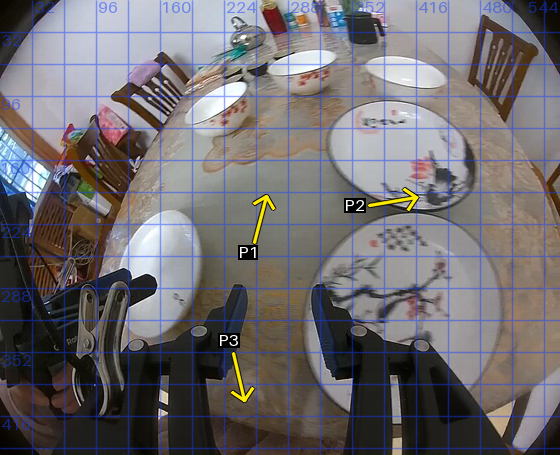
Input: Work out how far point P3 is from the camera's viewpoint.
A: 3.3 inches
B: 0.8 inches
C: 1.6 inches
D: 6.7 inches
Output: D
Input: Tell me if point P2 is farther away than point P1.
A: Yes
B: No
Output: B
